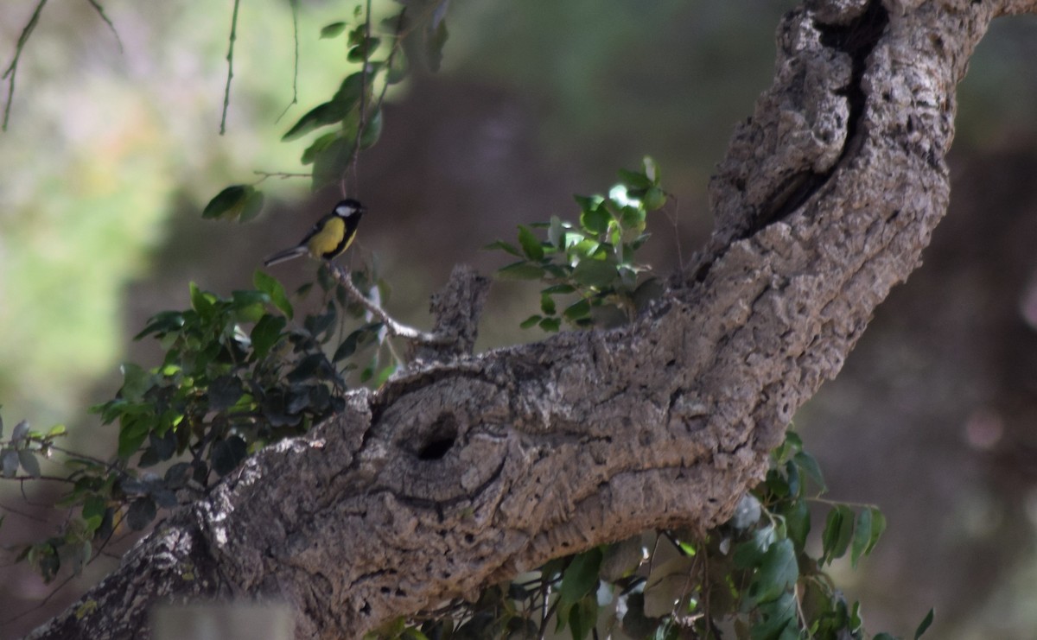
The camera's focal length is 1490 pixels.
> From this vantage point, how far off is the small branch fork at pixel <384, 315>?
The scene depth at the small branch fork at pixel <384, 315> is 4.9 feet.
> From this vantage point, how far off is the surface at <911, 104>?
The scene depth at the surface at <911, 104> is 4.5 feet.
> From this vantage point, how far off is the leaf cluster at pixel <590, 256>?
The scene depth at the leaf cluster at pixel <590, 256> is 4.9 feet.
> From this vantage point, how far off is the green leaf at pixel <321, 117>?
The scene depth at the green leaf at pixel <321, 117> is 4.9 feet.
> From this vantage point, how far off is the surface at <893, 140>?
The scene depth at the surface at <893, 140> is 4.4 feet.
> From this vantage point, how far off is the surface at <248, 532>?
The scene depth at the surface at <248, 532> is 4.3 feet.
